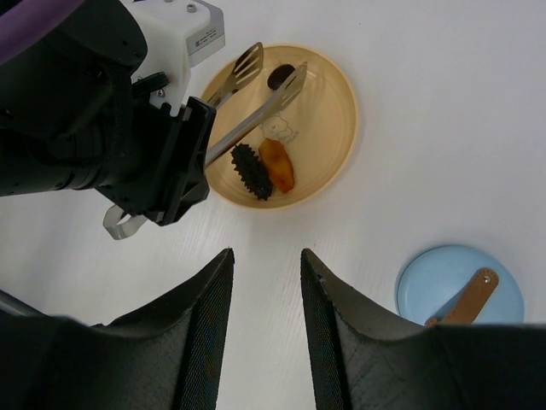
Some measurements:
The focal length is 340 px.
**Question:** What distance separates the surface at 438,244 from the camera?
**Answer:** In this image, the depth of the surface at 438,244 is roughly 337 millimetres.

**Question:** Depth estimate for the surface at 447,241, please.
**Answer:** The distance from the camera to the surface at 447,241 comes out to 335 millimetres.

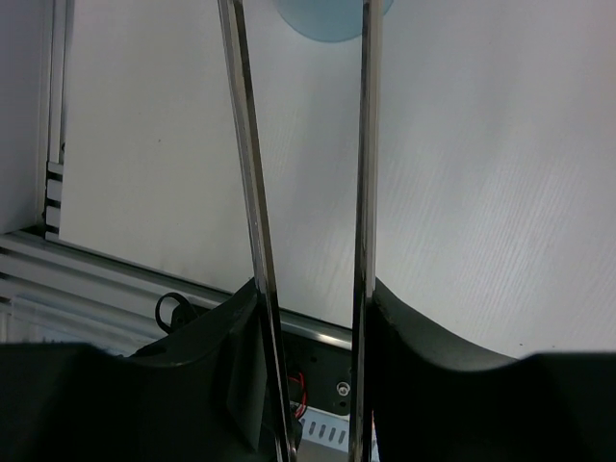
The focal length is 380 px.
**Question:** What distance separates the surface at 343,128 from the camera?
**Answer:** In this image, the depth of the surface at 343,128 is roughly 320 millimetres.

**Question:** Depth estimate for the surface at 114,178, please.
**Answer:** The distance from the camera to the surface at 114,178 comes out to 362 millimetres.

